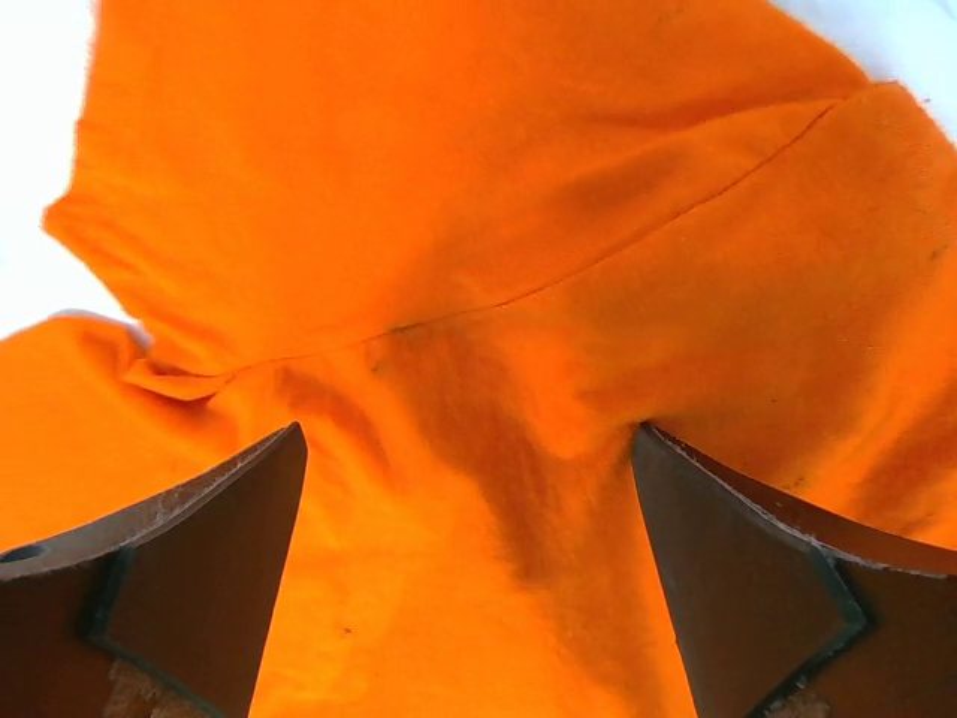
What's the along-axis gap between the gripper tips and the orange fabric at pixel (470,238)?
0.038 m

